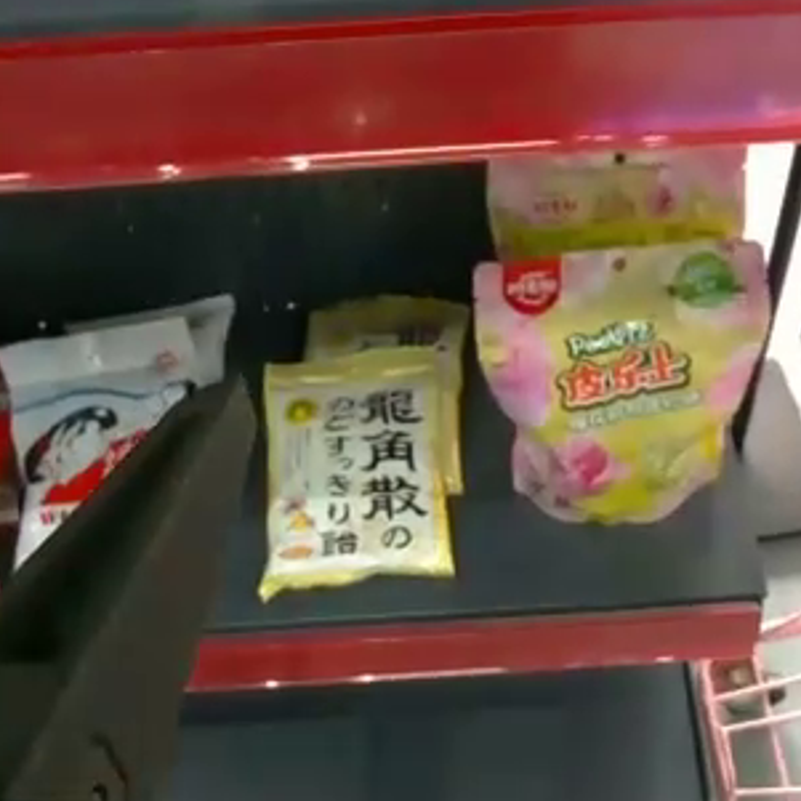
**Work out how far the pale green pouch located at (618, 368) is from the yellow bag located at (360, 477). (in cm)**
I get 20.5 centimeters.

